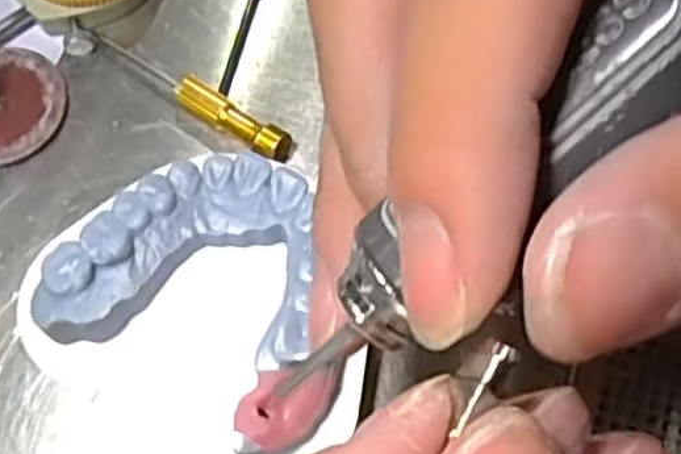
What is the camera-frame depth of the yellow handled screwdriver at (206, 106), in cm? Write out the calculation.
Opposite edges: (94, 38), (292, 155)
Physical span across the view ~ 5.9 cm
Span in pixels = sqrt((292 - 94)**2 + (155 - 38)**2) = 230 px
Focal length ~ 840 px
Depth = focal length * physical span / span in pixels = 840 * 5.9 / 230 = 21.5 cm
